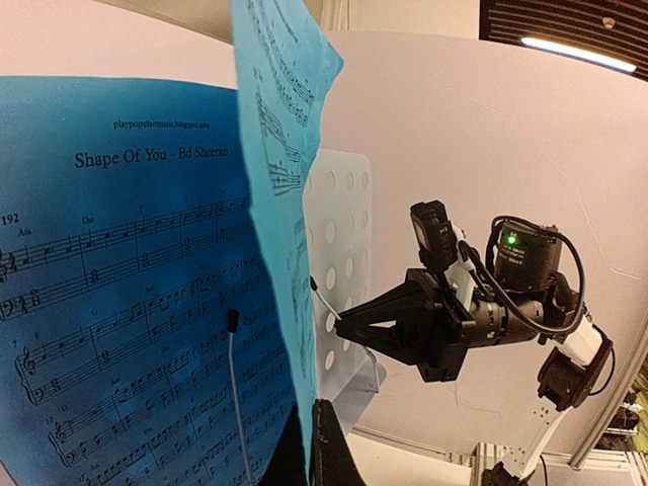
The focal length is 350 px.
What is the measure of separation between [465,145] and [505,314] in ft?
1.448

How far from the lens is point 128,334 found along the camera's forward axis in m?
0.129

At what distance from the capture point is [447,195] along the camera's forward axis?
2.142ft

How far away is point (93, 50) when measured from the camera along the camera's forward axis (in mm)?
404

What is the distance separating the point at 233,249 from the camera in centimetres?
18.6

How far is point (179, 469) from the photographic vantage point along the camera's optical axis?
152 millimetres

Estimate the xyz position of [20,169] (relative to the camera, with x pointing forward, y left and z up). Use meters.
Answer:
(0.085, 0.099, 0.023)

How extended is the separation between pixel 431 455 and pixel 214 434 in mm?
817

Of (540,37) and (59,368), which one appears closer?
(59,368)

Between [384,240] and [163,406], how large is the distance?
62.5 centimetres

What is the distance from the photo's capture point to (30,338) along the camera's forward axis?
0.296ft

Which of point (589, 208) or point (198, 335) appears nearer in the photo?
point (198, 335)

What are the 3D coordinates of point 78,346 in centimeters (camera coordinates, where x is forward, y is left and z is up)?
(10.8, 9.2, -4.2)

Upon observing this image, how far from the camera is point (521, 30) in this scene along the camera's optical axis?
6.994 ft

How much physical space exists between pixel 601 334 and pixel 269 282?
517mm

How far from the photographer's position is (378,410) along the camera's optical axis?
81.9cm

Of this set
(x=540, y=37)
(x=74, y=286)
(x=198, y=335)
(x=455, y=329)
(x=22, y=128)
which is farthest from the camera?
(x=540, y=37)

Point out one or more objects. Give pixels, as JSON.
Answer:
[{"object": "blue music sheet", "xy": [286, 132]}]
